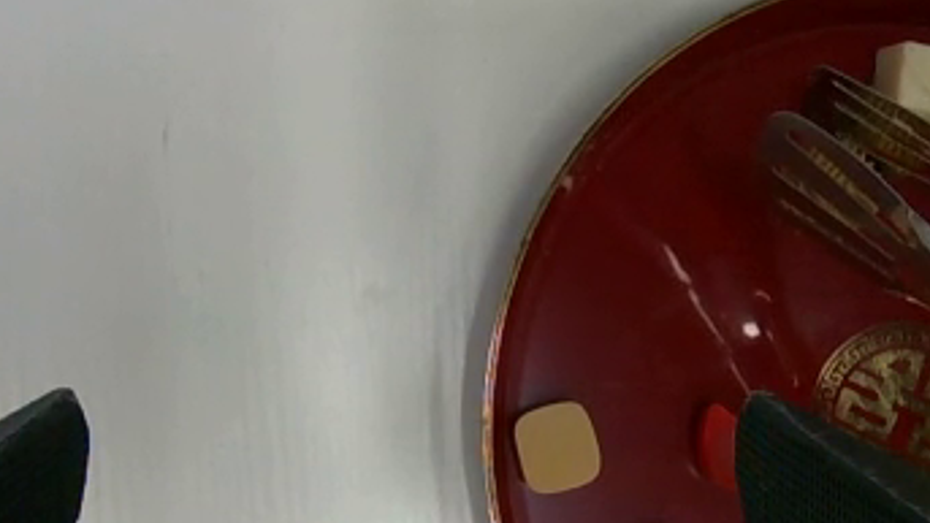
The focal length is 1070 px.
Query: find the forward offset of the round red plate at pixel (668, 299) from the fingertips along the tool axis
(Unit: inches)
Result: Around 5.7 inches.
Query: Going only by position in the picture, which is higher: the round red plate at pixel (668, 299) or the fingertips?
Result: The round red plate at pixel (668, 299).
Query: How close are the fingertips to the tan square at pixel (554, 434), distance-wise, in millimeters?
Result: Around 196 millimeters.
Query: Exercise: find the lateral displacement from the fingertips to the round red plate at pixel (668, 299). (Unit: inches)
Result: 3.3 inches right.
